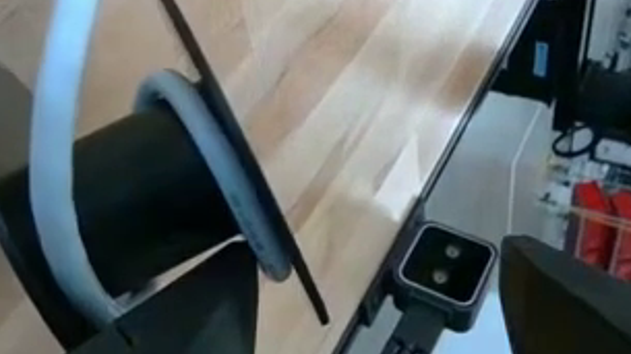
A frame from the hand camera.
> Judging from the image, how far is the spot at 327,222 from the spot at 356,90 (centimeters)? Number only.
6.0
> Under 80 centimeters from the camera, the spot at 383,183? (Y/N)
Y
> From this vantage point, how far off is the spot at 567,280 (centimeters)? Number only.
8.5
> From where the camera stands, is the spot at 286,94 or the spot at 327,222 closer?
spot at 286,94
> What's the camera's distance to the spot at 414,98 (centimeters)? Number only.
35.9
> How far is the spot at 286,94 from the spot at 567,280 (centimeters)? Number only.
16.4
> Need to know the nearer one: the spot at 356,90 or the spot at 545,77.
spot at 356,90
